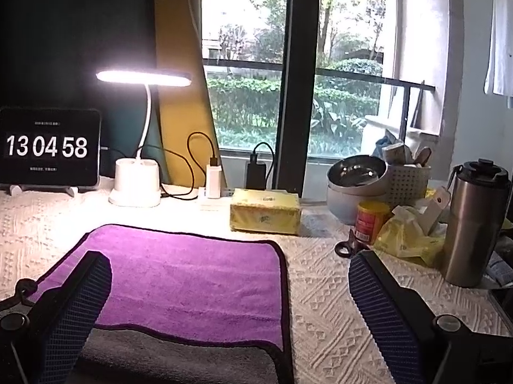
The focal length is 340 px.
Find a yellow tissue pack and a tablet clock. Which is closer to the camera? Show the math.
Yellow tissue pack: at (256, 210), depth ≈ 56.2 cm
Tablet clock: at (41, 146), depth ≈ 65.7 cm
Comparison: 56.2 < 65.7
Closer: yellow tissue pack
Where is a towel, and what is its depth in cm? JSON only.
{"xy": [195, 316], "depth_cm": 33.2}
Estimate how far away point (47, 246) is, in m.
0.441
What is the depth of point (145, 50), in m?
0.661
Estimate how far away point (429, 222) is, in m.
0.450
